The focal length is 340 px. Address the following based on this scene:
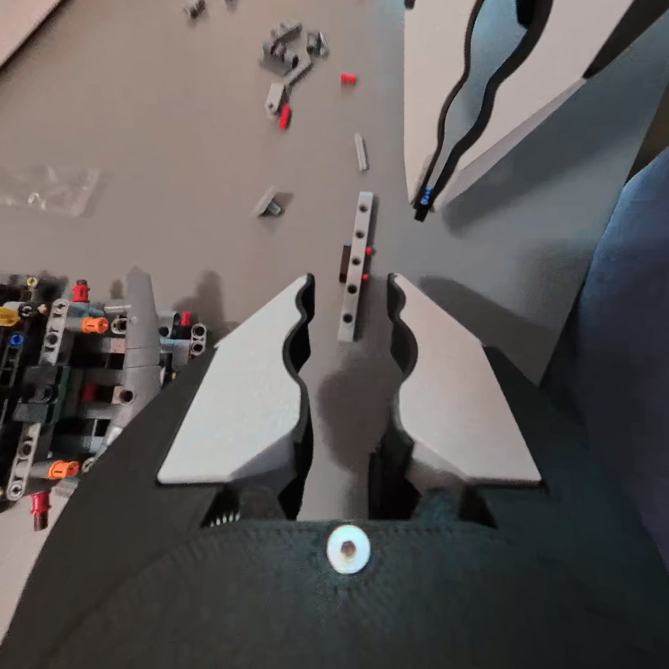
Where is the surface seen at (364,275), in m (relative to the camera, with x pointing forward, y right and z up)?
(0.183, 0.017, 0.033)

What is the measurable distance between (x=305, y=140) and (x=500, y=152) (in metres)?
0.129

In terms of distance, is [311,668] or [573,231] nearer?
[311,668]

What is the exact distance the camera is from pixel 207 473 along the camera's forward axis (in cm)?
6.6

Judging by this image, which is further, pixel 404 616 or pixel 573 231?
pixel 573 231

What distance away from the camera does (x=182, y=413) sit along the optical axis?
3.06 inches

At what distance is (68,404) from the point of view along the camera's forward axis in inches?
7.00

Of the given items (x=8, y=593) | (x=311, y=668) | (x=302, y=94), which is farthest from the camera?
(x=302, y=94)

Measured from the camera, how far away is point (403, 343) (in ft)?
0.330

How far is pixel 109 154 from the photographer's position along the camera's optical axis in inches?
8.36

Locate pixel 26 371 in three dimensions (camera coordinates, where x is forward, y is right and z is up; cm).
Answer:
(15.7, -13.4, -1.5)

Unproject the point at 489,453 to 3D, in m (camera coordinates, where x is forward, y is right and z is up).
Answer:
(0.067, 0.031, -0.023)

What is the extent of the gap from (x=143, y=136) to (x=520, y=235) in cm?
23.8

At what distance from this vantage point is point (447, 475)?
65mm

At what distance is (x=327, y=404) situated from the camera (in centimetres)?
17.9

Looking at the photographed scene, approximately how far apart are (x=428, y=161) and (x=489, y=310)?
0.091 m

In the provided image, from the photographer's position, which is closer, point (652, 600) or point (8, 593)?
point (652, 600)

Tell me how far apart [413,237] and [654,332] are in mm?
117

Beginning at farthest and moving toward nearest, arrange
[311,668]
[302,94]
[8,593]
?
[302,94]
[8,593]
[311,668]

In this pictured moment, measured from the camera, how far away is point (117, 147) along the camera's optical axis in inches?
8.39

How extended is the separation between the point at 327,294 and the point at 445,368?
11.2 centimetres

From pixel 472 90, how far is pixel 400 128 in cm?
5.4

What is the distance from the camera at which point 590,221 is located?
18.5 centimetres
